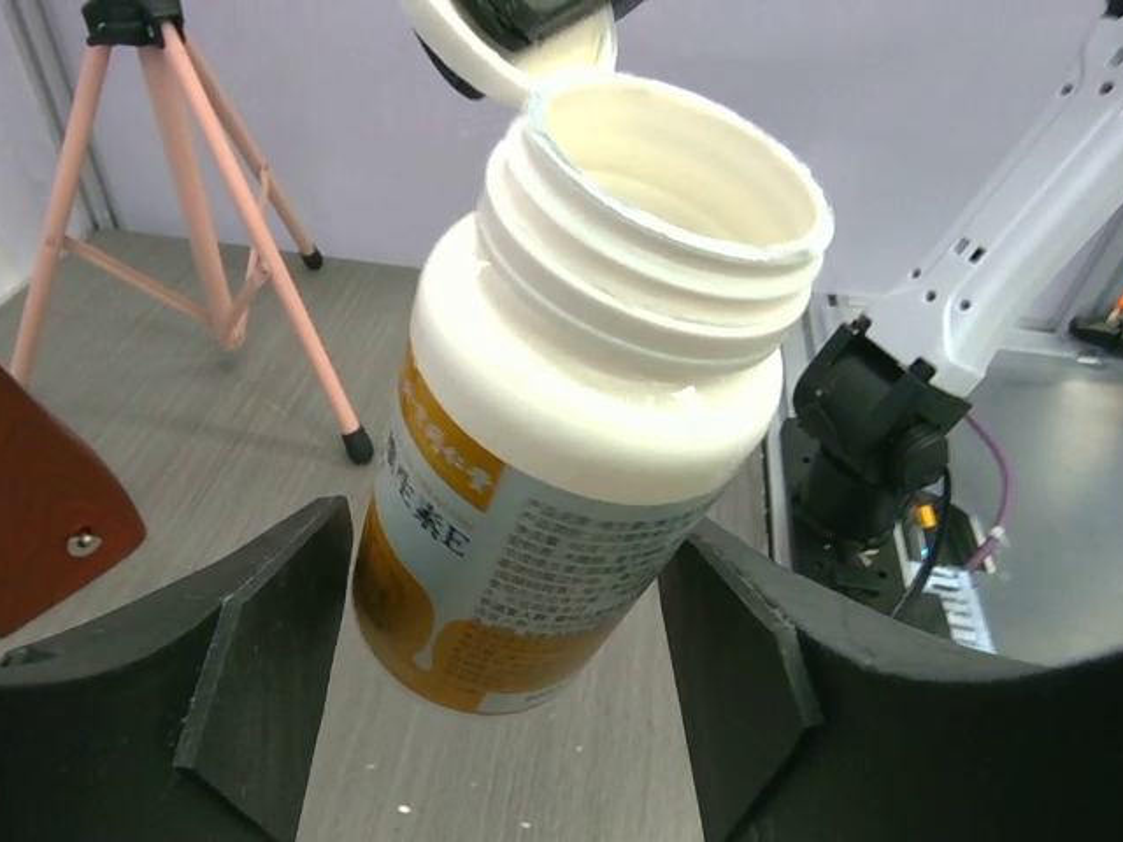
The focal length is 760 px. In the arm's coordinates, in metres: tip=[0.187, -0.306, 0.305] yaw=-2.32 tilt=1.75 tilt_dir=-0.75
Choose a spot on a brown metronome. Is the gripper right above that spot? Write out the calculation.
Brown metronome: at (14, 495)
Going straight down, the gripper lands at: (497, 516)
Error right in the picture ≈ -0.280 m
Error up in the picture ≈ 0.200 m
Picture right, in the arm's axes = (cos(yaw), sin(yaw)) = (cos(-2.32), sin(-2.32)) = (-0.681, -0.732)
Picture up, in the arm's axes = (-sin(yaw), cos(yaw)) = (0.732, -0.681)
Move = error right · picture right + error up · picture up = -0.280 · (-0.681, -0.732) + 0.200 · (0.732, -0.681) = (0.337, 0.069) m
Goal = tip + move = (0.187, -0.306) + (0.337, 0.069) = (0.524, -0.237) m
Length of the move = √(0.337² + 0.069²) = 0.344 m
Lined up (within 0.02 m)? 0.344 ≥ 0.02, so no
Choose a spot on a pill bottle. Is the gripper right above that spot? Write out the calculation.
Pill bottle: at (620, 279)
Going straight down, the gripper lands at: (497, 516)
Error right in the picture ≈ 0.014 m
Error up in the picture ≈ -0.036 m, ignoring height (the point only appears above the landing spot because of the viewpoint)
Picture right, in the arm's axes = (cos(yaw), sin(yaw)) = (cos(-2.32), sin(-2.32)) = (-0.681, -0.732)
Picture up, in the arm's axes = (-sin(yaw), cos(yaw)) = (0.732, -0.681)
Move = error right · picture right + error up · picture up = 0.014 · (-0.681, -0.732) + (-0.036) · (0.732, -0.681) = (-0.036, 0.014) m
Goal = tip + move = (0.187, -0.306) + (-0.036, 0.014) = (0.151, -0.292) m
Length of the move = √((-0.036)² + 0.014²) = 0.039 m
Lined up (within 0.02 m)? 0.039 ≥ 0.02, so no
